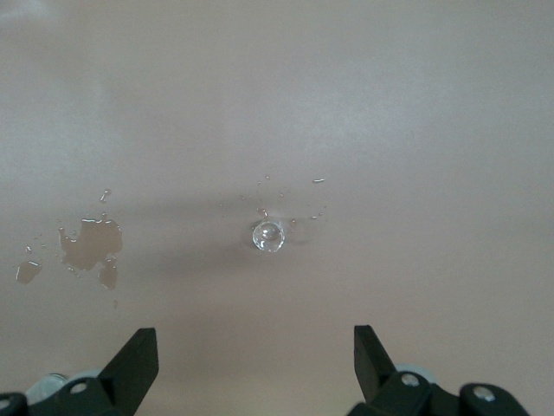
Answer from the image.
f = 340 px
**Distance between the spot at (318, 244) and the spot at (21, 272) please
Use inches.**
22.4 in.

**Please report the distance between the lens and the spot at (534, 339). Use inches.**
24.6 in.

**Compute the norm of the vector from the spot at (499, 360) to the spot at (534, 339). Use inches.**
3.0 in.

